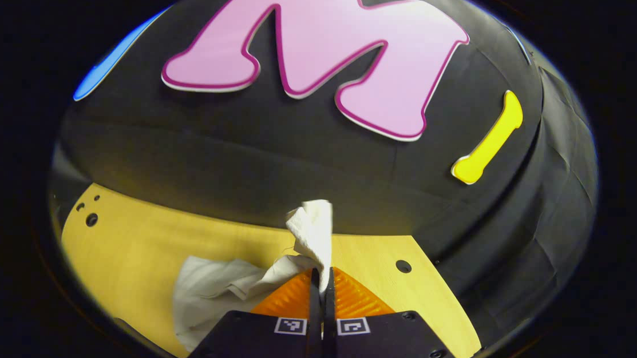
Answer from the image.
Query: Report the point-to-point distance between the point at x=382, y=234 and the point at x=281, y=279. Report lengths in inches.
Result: ~17.0 inches
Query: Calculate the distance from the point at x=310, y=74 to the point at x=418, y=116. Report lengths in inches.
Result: ~6.1 inches
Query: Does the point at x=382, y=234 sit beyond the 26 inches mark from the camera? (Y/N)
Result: N
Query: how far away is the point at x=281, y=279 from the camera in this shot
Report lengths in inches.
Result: ~5.4 inches
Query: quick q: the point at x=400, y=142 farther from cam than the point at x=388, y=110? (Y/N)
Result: Y
